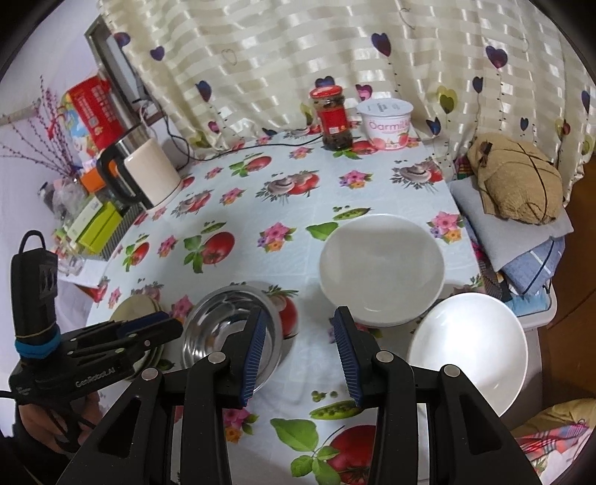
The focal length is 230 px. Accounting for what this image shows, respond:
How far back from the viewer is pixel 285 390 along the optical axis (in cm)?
20.4

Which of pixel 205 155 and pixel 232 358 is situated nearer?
pixel 232 358

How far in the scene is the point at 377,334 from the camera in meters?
0.213

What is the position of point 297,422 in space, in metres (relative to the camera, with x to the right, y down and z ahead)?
(0.000, 0.164, 0.179)

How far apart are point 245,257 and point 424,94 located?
1.561 ft

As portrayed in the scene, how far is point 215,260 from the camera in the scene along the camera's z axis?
348mm

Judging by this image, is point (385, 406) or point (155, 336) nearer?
point (385, 406)

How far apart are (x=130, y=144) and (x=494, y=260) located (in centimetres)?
92.2

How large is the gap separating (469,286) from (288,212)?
281 millimetres

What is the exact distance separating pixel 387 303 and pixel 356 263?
0.158ft

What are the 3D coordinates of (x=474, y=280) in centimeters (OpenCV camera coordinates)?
(19.9, 3.0, 20.1)

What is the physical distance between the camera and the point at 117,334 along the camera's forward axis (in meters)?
0.159

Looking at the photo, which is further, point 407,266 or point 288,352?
point 288,352

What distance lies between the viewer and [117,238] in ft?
1.724

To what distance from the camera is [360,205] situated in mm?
328

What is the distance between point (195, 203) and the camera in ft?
1.585

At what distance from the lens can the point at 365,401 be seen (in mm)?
64

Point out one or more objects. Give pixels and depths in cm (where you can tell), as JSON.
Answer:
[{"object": "yellow plate", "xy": [134, 304], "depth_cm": 30.6}, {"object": "brown cushion", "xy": [518, 179]}, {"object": "steel bowl", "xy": [224, 328], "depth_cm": 25.7}]
